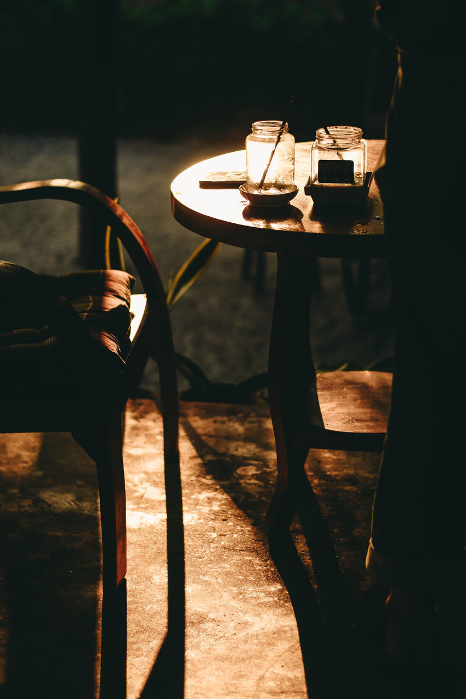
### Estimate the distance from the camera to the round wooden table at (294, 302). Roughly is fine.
About 2.0 m from the camera.

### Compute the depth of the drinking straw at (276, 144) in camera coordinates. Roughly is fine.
2.0 m.

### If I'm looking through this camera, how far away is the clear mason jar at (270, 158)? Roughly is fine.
I'd say 2.0 m.

